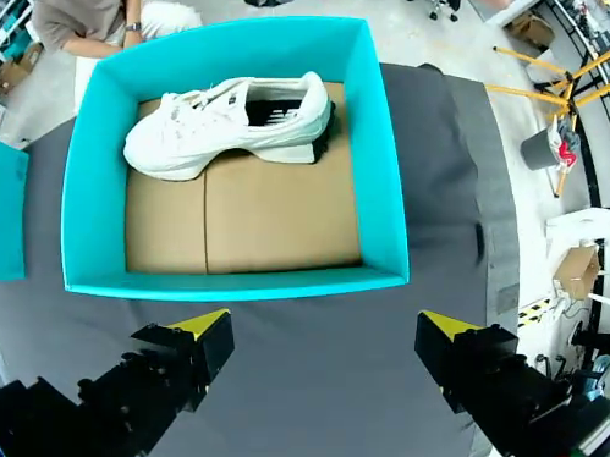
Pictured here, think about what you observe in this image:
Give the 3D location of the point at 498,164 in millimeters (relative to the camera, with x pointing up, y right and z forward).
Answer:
(119, 357, 368)

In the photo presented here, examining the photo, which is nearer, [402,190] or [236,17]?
[402,190]

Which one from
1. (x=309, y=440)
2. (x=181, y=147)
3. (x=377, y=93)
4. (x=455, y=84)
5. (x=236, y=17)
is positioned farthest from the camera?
(x=236, y=17)

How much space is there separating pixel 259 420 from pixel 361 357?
19.8 cm

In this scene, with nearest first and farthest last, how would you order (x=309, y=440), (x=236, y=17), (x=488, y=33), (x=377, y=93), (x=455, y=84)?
1. (x=377, y=93)
2. (x=309, y=440)
3. (x=455, y=84)
4. (x=236, y=17)
5. (x=488, y=33)

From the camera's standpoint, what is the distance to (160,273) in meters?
0.327

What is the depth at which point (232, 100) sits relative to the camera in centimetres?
23.8

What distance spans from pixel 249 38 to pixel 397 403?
0.576 meters

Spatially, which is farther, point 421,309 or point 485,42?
point 485,42

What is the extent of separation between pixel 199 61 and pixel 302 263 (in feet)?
1.030

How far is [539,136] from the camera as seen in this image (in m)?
1.004

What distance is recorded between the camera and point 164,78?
0.294m

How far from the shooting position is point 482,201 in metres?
0.361

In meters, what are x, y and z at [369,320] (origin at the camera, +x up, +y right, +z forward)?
(-0.131, 0.090, 0.339)

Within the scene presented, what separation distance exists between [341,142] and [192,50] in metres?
0.248

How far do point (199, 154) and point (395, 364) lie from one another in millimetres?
400

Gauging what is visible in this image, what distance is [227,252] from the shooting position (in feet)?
1.097

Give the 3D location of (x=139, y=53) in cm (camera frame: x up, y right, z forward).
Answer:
(22.4, -22.3, 22.4)

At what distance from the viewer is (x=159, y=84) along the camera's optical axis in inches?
12.05

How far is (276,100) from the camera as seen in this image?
0.992ft

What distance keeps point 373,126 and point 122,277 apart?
1.173ft

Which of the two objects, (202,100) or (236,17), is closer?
(202,100)

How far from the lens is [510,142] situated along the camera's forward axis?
46.76 inches
